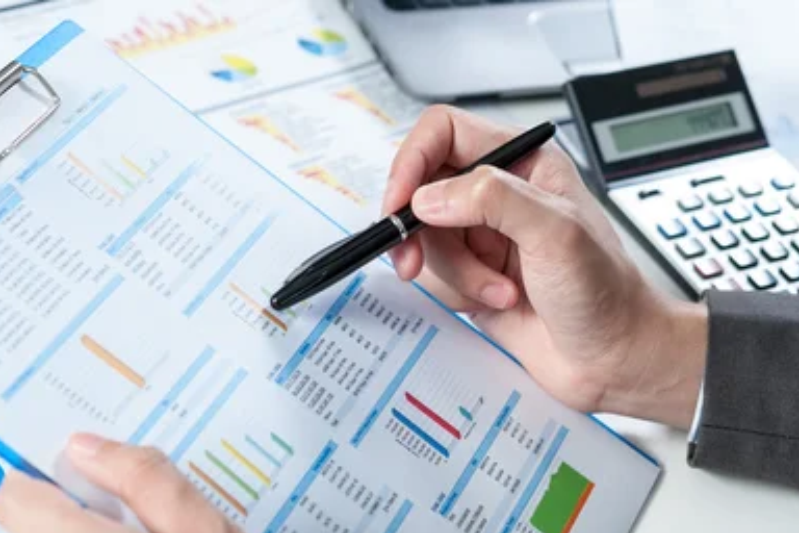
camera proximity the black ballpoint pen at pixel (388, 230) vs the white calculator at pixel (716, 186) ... black ballpoint pen
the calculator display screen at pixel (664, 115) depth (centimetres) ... 93.0
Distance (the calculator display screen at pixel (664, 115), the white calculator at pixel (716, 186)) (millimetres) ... 50
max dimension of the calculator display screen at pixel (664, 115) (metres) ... 0.093
